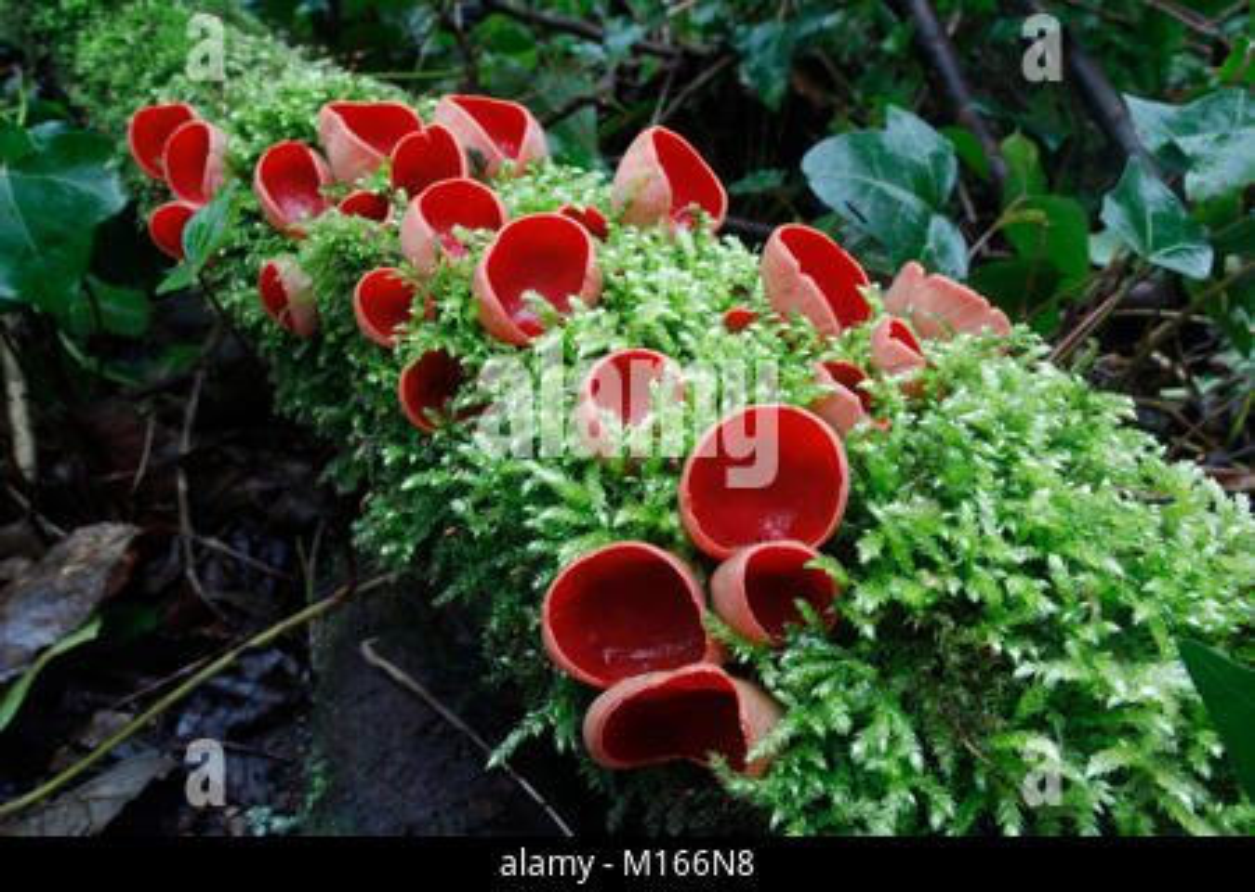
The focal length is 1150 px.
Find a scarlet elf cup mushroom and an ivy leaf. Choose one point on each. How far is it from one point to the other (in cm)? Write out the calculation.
Scarlet elf cup mushroom: pixel (681, 720), depth ≈ 24.0 cm
Ivy leaf: pixel (893, 190), depth ≈ 34.8 cm
Gap across the image ≈ 15.2 cm
Depth gap = 34.8 - 24.0 = 10.8 cm
Total distance = √(gap across the image² + depth gap²) = √(15.2² + 10.8²) = 18.6 cm
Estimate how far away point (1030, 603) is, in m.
0.226
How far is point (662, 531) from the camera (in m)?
0.243
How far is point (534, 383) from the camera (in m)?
0.268
